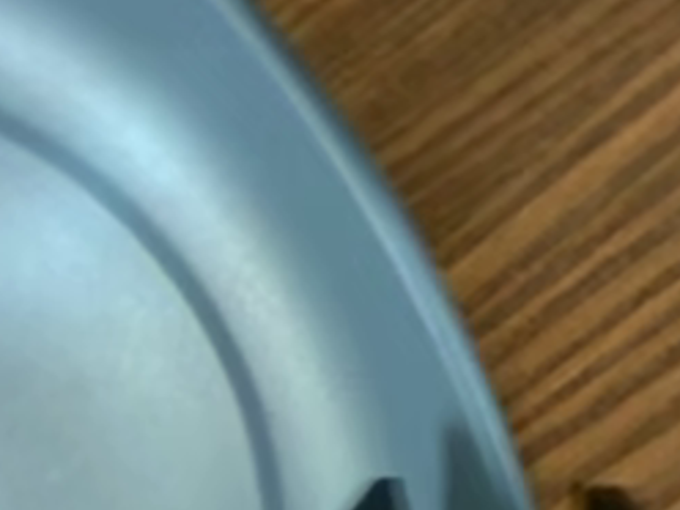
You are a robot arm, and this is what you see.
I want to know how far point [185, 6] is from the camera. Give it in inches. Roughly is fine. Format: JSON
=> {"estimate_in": 4}
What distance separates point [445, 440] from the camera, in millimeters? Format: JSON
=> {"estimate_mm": 104}
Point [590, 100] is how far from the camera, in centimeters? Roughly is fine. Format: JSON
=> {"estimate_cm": 10}
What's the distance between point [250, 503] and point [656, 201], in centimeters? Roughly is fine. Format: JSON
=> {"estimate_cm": 6}
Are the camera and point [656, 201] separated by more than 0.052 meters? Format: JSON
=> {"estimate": true}
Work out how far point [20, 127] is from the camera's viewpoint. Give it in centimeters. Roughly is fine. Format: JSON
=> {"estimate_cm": 11}
